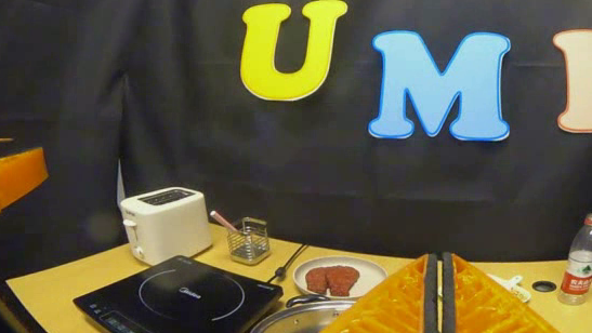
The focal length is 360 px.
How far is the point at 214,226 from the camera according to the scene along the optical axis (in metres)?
1.098

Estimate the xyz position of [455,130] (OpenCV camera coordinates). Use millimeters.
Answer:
(391, -99, 789)

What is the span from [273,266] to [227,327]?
0.337 metres

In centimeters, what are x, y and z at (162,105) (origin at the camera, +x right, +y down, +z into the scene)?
(-48.8, -21.0, 116.4)

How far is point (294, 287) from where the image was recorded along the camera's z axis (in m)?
0.733

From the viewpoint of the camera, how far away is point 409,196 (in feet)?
2.858

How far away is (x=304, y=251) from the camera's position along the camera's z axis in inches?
36.70

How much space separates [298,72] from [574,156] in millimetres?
794

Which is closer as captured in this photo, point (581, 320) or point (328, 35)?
point (581, 320)

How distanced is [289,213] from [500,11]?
2.888 feet

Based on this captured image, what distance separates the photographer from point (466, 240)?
2.679 feet

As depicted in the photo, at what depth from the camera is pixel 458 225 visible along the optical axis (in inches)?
32.38

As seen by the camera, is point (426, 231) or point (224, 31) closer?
point (426, 231)

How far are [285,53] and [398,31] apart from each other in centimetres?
33.9

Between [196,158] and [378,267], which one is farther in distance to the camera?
[196,158]

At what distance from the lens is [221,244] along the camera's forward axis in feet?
3.156

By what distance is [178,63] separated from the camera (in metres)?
1.136

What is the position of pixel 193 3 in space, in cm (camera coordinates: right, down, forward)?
(-43.2, -61.5, 111.8)

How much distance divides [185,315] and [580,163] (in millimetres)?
948

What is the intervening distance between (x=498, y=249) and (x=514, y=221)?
0.100 meters

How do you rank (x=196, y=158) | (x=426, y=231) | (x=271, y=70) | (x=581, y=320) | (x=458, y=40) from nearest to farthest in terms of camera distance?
(x=581, y=320) < (x=458, y=40) < (x=426, y=231) < (x=271, y=70) < (x=196, y=158)

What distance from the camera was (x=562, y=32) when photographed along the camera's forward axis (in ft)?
2.057

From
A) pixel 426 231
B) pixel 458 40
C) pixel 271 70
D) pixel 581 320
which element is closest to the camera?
pixel 581 320
